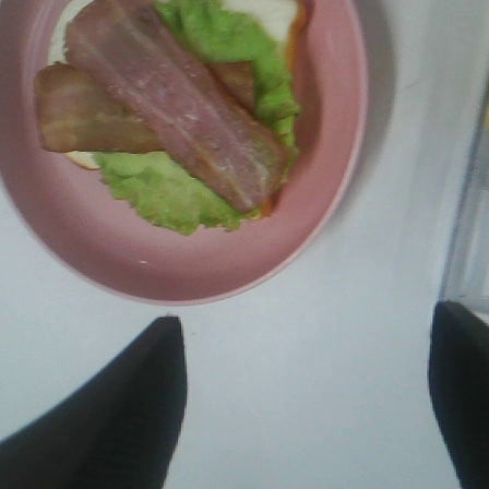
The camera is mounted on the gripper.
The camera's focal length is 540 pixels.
- The plate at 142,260 — depth? Measure in mm. Reply in plain English.
- The plate lies at roughly 307 millimeters from the camera.
- How far from the camera would you say the white bread slice is? Measure in mm. Reply in plain English.
- The white bread slice has a depth from the camera of 259 millimeters.
- How far must the jaws travel forward to reach the level of the bacon at 118,40? Measure in mm. Reply in plain English.
- In the gripper's forward direction, the gap from the tips to the bacon at 118,40 measures 180 millimeters.
- How far sideways must you move the gripper to be aligned with the plate? Measure in mm. Reply in plain English.
- For the fingers to line up with the plate, the hand should shift 83 millimeters left.
